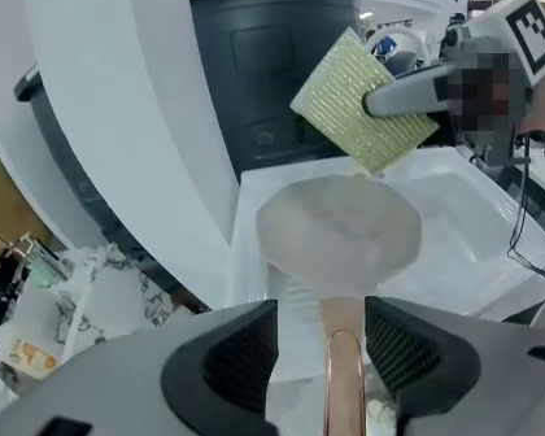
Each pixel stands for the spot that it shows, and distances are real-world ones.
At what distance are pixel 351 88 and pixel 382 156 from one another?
7.1cm

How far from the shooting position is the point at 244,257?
14.55 inches

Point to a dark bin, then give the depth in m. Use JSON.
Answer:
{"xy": [271, 59], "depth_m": 0.438}

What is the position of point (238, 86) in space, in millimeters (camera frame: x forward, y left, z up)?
(486, 110, 357)

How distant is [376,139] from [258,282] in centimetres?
28.8

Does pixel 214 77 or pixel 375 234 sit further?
pixel 214 77

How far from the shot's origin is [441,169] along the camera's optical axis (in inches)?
16.50

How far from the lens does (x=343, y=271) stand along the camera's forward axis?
1.135 ft

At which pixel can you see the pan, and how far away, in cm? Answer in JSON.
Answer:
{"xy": [338, 229], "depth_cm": 42.3}

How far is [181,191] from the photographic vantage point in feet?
1.159

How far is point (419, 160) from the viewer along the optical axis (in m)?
0.456

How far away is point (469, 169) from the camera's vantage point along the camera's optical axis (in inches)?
14.89

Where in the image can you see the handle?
(343, 397)

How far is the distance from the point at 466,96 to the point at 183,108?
39.1 cm

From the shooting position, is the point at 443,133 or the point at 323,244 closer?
the point at 443,133

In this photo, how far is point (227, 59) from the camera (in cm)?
43.4

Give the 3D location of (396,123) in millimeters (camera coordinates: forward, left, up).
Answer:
(141, -108, 86)

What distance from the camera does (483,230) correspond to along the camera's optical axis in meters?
0.292

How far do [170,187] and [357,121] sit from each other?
1.065ft

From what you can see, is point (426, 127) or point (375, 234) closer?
point (426, 127)
